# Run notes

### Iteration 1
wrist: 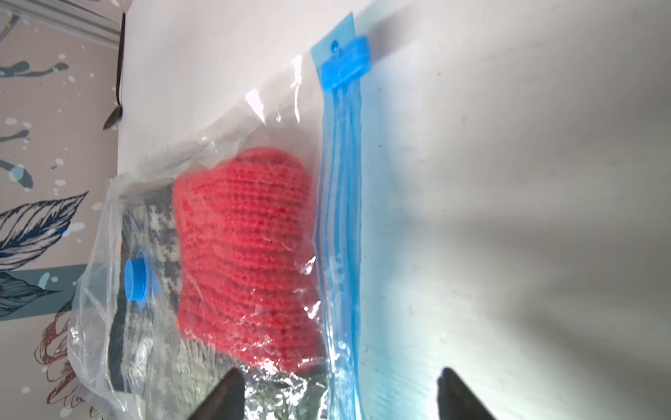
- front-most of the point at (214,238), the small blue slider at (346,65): the small blue slider at (346,65)

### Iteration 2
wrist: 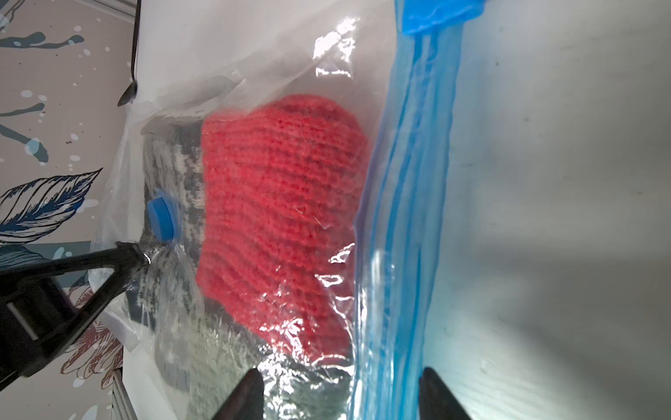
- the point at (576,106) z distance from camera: 92 mm
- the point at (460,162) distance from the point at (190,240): 185 mm
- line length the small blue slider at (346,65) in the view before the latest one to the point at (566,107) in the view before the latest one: 84 mm
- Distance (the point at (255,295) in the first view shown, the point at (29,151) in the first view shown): 677 mm
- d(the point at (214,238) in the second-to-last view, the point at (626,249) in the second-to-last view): 169 mm
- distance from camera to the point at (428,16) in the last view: 103 mm
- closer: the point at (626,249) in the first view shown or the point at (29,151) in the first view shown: the point at (626,249) in the first view shown
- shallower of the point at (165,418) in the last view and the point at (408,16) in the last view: the point at (408,16) in the last view
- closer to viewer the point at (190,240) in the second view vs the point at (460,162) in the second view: the point at (460,162) in the second view
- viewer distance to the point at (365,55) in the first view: 129 mm
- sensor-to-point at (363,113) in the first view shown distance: 153 mm
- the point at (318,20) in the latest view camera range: 179 mm
